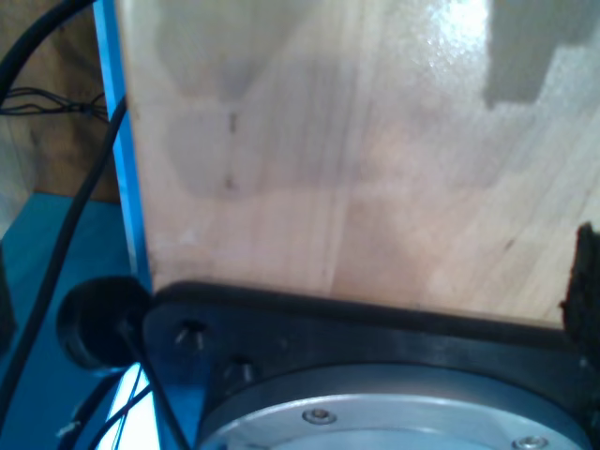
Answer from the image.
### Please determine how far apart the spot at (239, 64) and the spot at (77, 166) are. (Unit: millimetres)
1134

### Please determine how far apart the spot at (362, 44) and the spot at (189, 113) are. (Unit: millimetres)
34

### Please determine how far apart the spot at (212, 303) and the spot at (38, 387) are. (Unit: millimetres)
864

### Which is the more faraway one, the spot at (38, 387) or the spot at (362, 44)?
spot at (38, 387)

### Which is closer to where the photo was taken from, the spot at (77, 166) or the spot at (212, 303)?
spot at (212, 303)

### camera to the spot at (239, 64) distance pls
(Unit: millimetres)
97

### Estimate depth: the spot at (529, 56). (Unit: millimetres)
92

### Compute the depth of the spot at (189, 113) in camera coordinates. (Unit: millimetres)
105

